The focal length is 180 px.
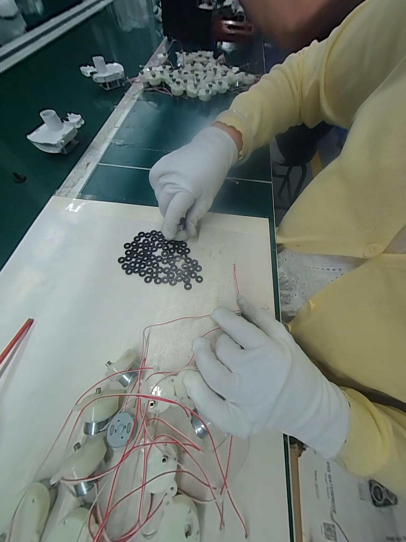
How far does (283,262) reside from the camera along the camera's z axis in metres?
0.269

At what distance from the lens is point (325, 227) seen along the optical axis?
191mm

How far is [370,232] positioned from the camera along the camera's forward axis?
158 mm

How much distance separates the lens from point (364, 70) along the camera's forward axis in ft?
0.639

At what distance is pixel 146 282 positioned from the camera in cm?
25.3

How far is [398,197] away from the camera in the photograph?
141mm

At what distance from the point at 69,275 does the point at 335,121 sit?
0.431 m

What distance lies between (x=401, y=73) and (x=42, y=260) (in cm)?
44.3

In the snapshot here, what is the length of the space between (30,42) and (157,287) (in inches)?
43.41

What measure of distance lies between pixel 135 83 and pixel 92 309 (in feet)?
2.081

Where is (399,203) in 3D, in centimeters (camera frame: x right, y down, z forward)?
(15.3, -5.3, 14.1)

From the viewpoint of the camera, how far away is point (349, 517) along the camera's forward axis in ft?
0.853

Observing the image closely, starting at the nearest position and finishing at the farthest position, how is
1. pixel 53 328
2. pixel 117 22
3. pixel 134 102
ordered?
1. pixel 53 328
2. pixel 134 102
3. pixel 117 22

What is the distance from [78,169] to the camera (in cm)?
34.8

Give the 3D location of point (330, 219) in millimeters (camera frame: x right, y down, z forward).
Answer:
(132, -53, 187)

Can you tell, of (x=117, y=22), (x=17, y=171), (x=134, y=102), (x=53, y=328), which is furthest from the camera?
(x=117, y=22)

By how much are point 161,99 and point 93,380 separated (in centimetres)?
63.0

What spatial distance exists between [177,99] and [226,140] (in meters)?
0.369

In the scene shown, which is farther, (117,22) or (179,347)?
(117,22)

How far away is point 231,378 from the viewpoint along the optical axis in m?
0.159

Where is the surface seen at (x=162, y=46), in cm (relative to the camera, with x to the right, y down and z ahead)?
(-14.7, -80.9, 65.0)

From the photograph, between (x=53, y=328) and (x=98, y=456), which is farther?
(x=53, y=328)
